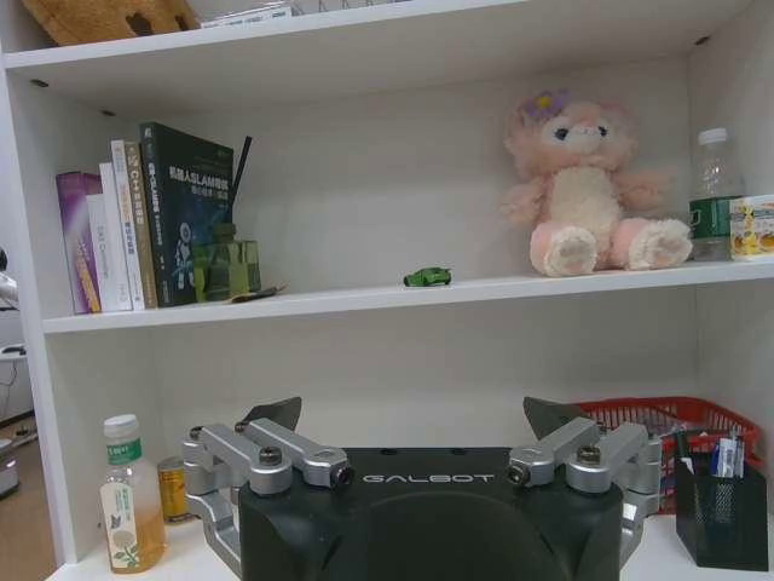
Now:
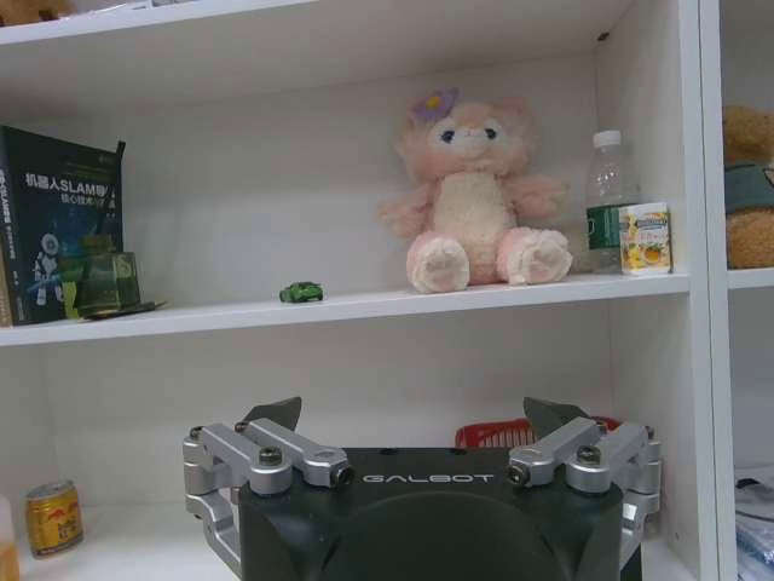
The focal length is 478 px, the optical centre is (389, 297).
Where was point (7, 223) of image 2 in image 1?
[156, 212]
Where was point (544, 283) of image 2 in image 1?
[665, 268]
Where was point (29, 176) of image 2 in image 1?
[171, 168]
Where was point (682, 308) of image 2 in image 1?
out of view
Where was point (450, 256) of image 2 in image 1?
[583, 242]
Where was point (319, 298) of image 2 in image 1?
[446, 282]
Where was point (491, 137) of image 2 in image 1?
[603, 134]
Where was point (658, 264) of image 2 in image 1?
[772, 251]
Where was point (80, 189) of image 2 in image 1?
[204, 181]
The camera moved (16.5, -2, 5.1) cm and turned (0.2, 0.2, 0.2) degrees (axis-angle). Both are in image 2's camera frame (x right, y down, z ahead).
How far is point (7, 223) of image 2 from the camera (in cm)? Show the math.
Match in image 1: (156, 212)
Lens distortion: small
Without the rotation = (156, 212) rotated by (-0.2, -0.2, -0.2) degrees = (154, 214)
Parallax in x = 154 - 7 = 147 px
Pixels from centre = 154 - 389 = -235 px
Depth = (focal length * move right - pixels from centre * move ahead) / parallax = (478 * 16.5 - (-235) * 5.1) / 147 = (7887 - (-1198.5)) / 147 = 9085.5 / 147 = 61.8 cm
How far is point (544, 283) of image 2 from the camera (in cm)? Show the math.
Match in image 1: (665, 268)
Lens distortion: small
Without the rotation = (665, 268) rotated by (-0.2, -0.2, -0.2) degrees = (663, 269)
Parallax in x = 663 - 544 = 119 px
Pixels from centre = 663 - 389 = 274 px
Depth = (focal length * move right - pixels from centre * move ahead) / parallax = (478 * 16.5 - 274 * 5.1) / 119 = (7887 - 1397.4) / 119 = 6489.6 / 119 = 54.5 cm
